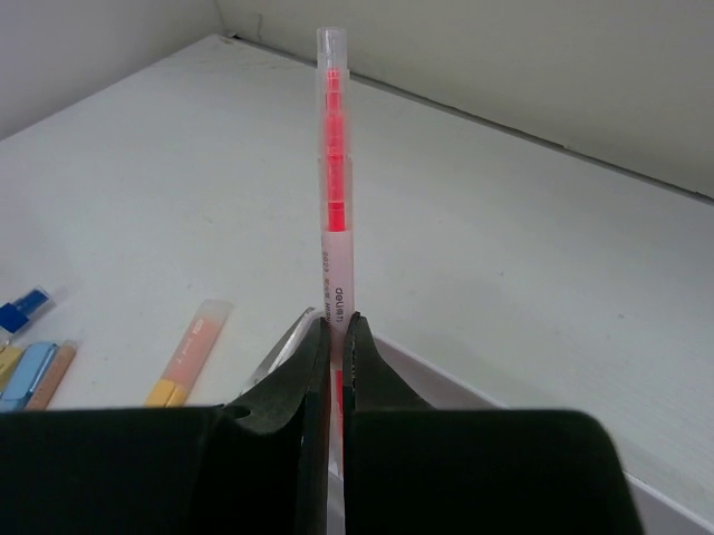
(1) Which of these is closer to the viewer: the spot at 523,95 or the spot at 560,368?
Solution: spot at 560,368
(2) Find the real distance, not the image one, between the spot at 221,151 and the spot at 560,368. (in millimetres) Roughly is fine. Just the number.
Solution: 417
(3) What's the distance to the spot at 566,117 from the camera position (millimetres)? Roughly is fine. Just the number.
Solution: 426
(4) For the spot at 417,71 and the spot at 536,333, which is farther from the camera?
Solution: spot at 417,71
